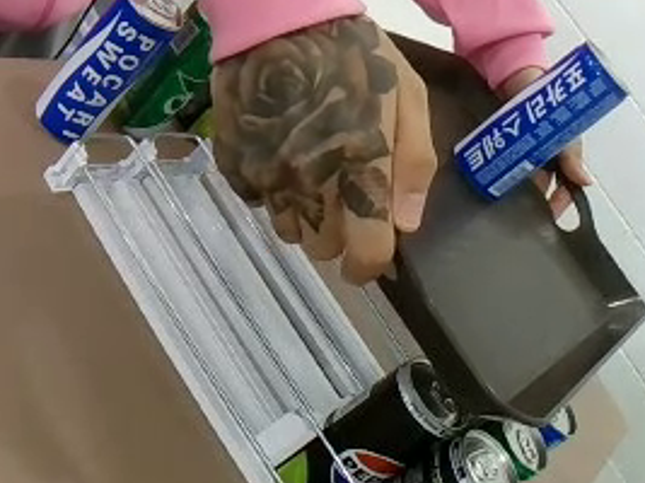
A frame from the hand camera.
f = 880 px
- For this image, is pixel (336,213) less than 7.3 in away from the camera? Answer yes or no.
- No
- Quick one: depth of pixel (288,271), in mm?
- 760 mm or so.
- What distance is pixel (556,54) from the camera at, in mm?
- That's 2096 mm.
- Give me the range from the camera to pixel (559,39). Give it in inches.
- Somewhere near 82.2 in.
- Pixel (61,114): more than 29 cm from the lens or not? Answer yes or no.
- Yes
